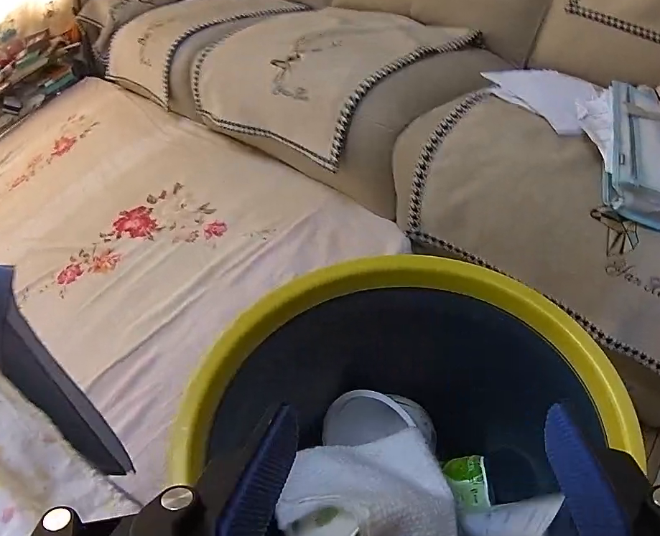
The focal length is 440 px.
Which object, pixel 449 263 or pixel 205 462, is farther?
pixel 449 263

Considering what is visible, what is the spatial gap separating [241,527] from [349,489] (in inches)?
6.08

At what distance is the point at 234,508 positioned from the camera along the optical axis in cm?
7.5

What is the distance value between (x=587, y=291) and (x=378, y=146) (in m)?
0.460

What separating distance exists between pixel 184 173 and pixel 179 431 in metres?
1.061

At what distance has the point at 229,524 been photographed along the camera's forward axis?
70 mm

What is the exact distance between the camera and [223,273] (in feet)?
2.925

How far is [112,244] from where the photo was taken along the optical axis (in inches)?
39.08

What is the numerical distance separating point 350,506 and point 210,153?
1.148 meters

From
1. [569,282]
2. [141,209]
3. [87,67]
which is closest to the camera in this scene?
[569,282]

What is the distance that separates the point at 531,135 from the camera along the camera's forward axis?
0.660m

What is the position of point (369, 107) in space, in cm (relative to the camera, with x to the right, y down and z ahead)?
(6.6, -30.9, 80.7)

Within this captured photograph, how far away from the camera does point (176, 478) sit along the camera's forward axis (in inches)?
7.02

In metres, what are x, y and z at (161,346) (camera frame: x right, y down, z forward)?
(-0.322, 0.141, 0.785)

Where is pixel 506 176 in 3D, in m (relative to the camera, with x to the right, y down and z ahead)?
(0.275, -0.151, 0.652)

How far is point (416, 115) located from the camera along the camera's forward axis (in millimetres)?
795

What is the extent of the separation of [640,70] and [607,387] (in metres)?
0.973

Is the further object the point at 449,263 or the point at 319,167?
the point at 319,167

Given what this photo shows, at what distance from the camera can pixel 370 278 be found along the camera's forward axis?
25.2 centimetres

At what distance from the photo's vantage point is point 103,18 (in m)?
1.455

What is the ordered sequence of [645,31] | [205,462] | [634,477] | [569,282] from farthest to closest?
[645,31] → [569,282] → [205,462] → [634,477]

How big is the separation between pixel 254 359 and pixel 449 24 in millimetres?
1167

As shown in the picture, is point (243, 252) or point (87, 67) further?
point (87, 67)
